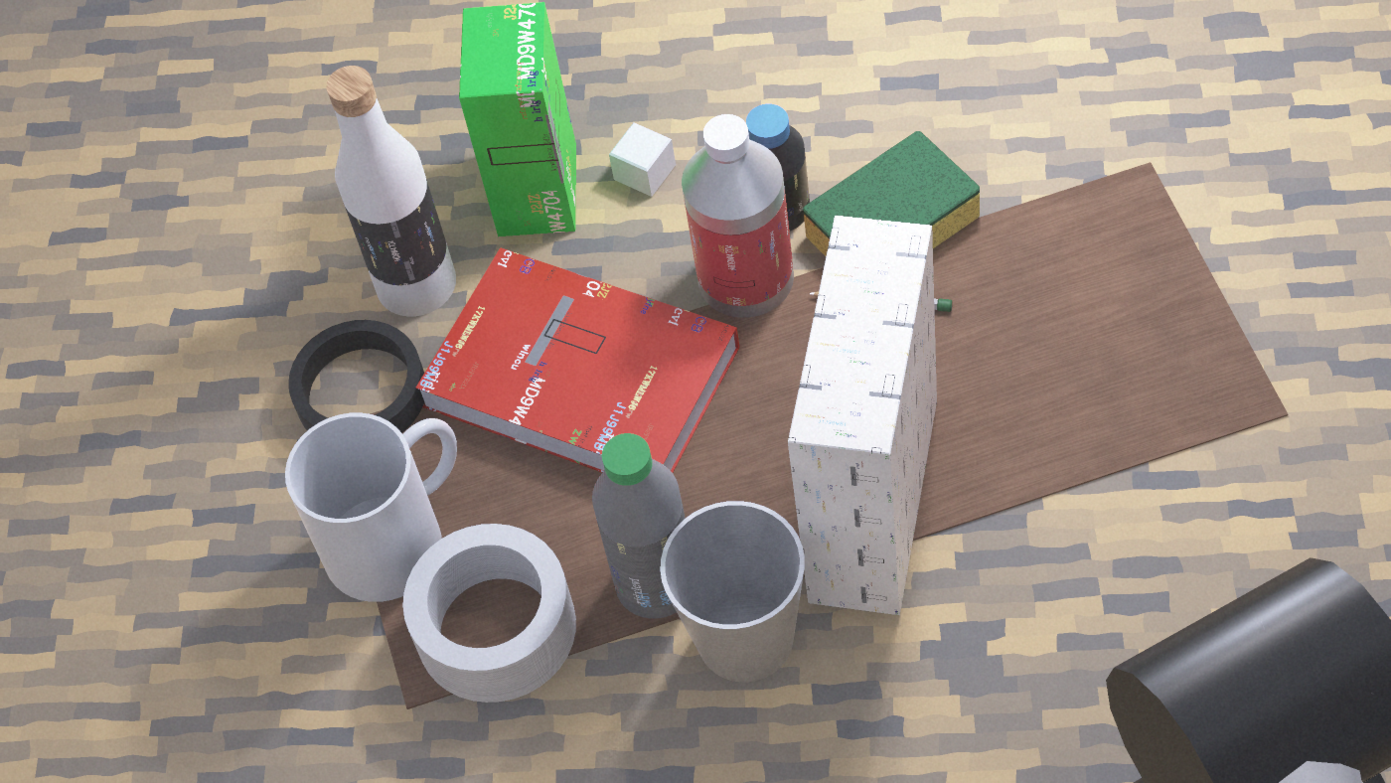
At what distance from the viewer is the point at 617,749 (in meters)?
1.607

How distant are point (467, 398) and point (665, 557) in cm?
24.3

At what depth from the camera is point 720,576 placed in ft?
5.342

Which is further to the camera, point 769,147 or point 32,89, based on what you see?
point 32,89

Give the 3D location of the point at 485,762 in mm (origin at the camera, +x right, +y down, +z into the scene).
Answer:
(-137, 242, 1611)

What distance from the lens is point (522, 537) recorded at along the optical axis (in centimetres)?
164.1

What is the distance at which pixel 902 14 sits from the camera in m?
1.914

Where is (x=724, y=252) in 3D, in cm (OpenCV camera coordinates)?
(2.0, -9.6, 170.9)

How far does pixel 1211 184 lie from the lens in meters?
1.800

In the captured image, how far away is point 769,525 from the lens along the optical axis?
1.577 m

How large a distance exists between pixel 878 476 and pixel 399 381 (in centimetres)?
43.9

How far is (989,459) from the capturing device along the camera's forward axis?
1.693 meters

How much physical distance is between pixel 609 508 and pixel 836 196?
13.80 inches

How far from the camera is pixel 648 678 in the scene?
1.632 meters

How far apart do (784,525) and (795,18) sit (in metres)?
0.520

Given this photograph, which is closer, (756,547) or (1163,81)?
(756,547)
